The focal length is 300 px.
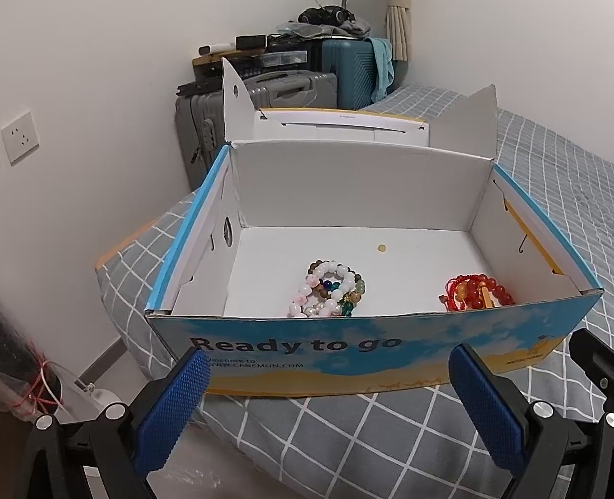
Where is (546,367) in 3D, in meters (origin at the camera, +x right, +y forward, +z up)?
(0.251, 0.218, -0.121)

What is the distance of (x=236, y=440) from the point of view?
22.3cm

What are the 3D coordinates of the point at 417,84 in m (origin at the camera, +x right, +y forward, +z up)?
(0.482, 1.125, 0.755)

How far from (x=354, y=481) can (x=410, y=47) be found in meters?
1.358

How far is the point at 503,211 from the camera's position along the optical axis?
0.303m

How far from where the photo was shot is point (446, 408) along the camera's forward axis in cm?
20.6

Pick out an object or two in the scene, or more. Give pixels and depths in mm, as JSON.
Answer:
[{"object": "small yellow bead", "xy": [356, 297], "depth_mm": 282}, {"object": "open cardboard shoebox", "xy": [301, 347], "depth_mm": 164}]

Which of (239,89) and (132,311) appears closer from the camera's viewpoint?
(132,311)

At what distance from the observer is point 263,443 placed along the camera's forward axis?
0.214m

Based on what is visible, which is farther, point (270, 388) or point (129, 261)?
point (129, 261)

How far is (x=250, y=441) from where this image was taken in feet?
0.715

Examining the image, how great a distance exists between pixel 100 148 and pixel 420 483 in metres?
0.868

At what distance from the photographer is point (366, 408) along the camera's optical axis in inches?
8.47

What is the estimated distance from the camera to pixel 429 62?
1.030 m

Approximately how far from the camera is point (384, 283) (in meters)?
0.314

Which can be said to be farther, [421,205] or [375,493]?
[421,205]

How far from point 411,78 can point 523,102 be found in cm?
51.4

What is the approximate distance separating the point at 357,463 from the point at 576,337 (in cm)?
18.3
